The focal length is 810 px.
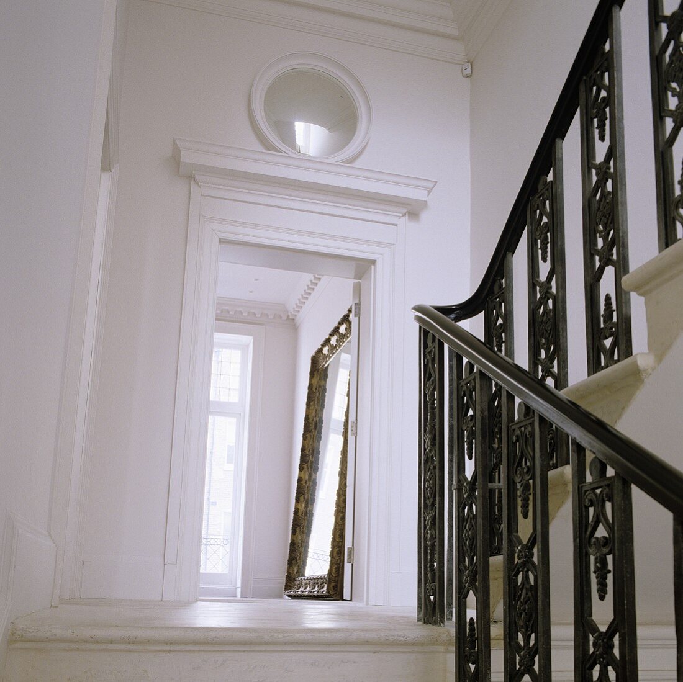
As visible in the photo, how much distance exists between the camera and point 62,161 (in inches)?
96.4

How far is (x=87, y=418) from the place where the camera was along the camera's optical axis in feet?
13.5

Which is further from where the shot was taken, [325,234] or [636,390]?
[325,234]

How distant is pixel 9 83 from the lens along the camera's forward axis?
175cm

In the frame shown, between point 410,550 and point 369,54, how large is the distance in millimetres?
3145

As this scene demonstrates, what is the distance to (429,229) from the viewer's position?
16.8 ft

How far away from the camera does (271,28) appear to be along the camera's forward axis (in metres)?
5.09

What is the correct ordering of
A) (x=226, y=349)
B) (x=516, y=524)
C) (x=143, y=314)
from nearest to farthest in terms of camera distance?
(x=516, y=524), (x=143, y=314), (x=226, y=349)

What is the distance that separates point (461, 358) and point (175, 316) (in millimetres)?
2408

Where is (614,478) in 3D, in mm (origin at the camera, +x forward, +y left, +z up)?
(1544, -522, -262)

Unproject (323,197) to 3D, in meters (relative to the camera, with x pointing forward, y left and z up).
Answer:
(4.90, 0.11, 0.87)

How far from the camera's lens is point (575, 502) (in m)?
1.68

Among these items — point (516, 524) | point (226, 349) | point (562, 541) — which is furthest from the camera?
point (226, 349)

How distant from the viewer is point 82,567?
411 centimetres

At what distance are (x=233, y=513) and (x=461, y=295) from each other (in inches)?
207

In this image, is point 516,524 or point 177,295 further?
point 177,295

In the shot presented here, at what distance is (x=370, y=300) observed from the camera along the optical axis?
195 inches

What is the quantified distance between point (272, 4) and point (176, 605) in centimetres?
366

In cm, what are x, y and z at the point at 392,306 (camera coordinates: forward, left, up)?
(489, -31, 21)

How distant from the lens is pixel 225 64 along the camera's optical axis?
494 centimetres

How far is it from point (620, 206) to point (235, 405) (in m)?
7.87

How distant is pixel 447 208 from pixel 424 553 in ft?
9.90

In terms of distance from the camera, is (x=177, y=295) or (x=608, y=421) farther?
(x=177, y=295)
